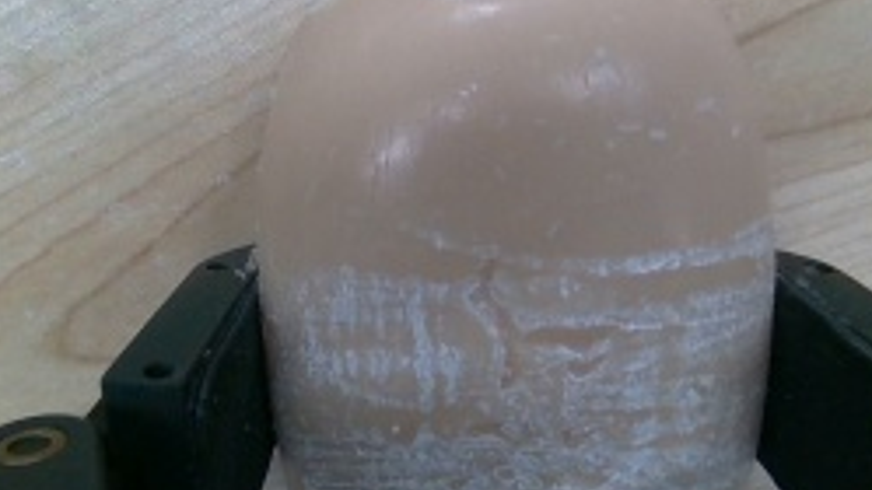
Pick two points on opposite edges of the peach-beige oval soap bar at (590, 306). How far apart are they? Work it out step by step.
Physical size ≈ 4.9 cm
Edge pixels: (264, 306), (768, 306)
Size in the image = 768 - 264 = 504 px
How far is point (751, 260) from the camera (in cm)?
7.2
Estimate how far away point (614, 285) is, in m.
0.068
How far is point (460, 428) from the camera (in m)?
0.071
